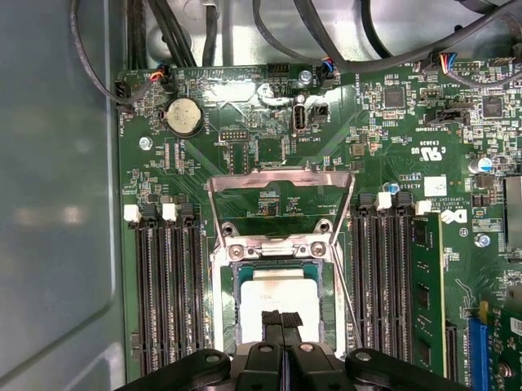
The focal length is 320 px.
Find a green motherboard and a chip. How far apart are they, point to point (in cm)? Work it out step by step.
Green motherboard: at (247, 162), depth ≈ 18.8 cm
Chip: at (394, 95), depth ≈ 18.8 cm
Difference in the image plane ≈ 9.5 cm
Depth difference = 18.8 − 18.8 = 0.0 cm
Straight-line distance = √(difference in the image plane² + depth difference²) = √(9.5² + 0.0²) = 9.5 cm
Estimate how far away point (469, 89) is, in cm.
18.8
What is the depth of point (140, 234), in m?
0.18
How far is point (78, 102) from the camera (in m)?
0.15
